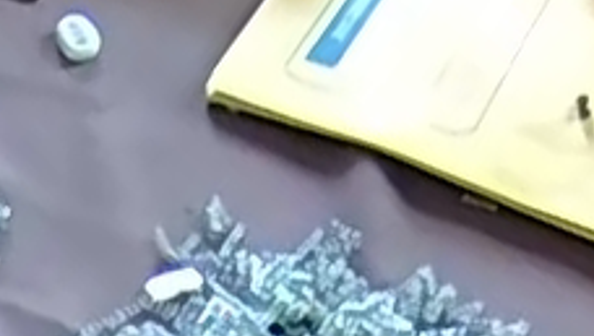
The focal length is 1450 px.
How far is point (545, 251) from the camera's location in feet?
1.687

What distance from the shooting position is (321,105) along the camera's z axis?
1.795ft

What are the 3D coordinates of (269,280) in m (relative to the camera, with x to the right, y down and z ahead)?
(-0.009, 0.037, 0.488)

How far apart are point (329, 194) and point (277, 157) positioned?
1.04 inches

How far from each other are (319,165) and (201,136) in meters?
0.046

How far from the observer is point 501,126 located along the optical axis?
53.7 cm

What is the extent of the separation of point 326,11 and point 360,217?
0.098m

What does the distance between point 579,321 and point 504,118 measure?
0.280 ft

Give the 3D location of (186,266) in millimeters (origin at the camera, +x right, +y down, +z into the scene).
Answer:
(-38, 34, 495)

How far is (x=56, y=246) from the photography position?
504 mm

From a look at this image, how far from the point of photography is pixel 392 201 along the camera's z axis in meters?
0.523

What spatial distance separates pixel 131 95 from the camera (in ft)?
1.826

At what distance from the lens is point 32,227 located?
509 mm

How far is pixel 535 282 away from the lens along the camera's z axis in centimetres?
50.2

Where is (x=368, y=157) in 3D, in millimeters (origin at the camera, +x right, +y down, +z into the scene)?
(26, -4, 533)

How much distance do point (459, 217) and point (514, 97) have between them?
5.3cm

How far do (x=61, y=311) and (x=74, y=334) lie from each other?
16mm

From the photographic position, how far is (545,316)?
0.494 metres
